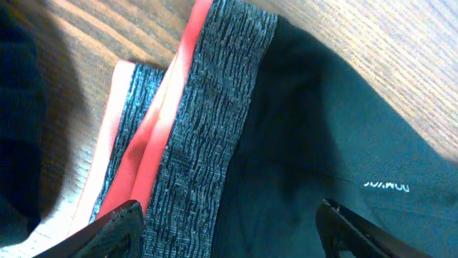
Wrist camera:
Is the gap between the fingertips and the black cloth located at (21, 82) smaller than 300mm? yes
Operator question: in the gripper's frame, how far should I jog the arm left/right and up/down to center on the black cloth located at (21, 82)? left 90mm / up 46mm
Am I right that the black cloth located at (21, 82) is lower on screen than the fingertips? no
